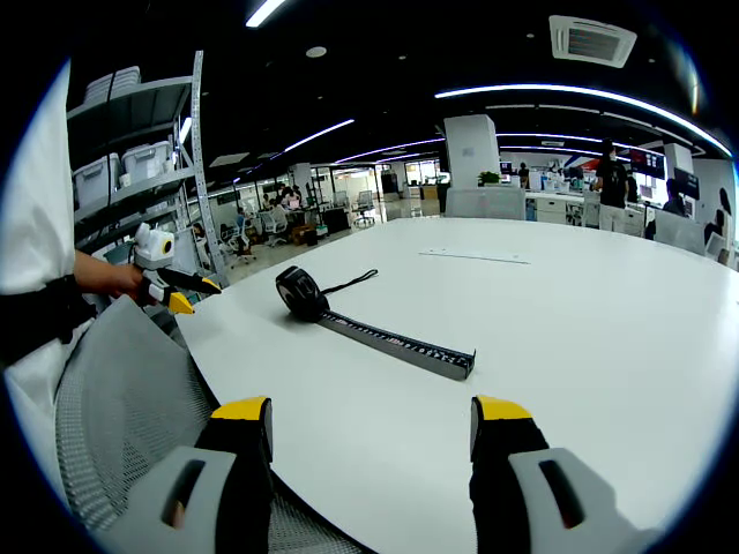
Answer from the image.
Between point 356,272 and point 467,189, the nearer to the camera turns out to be point 356,272.
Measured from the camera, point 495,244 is 0.651 m away.
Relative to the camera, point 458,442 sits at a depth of 0.162 m.
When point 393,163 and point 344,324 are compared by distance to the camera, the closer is point 344,324.
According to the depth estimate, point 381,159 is 5.284 m from the camera.
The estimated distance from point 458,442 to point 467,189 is 1.239 m.
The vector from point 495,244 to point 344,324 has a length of 0.535 m.
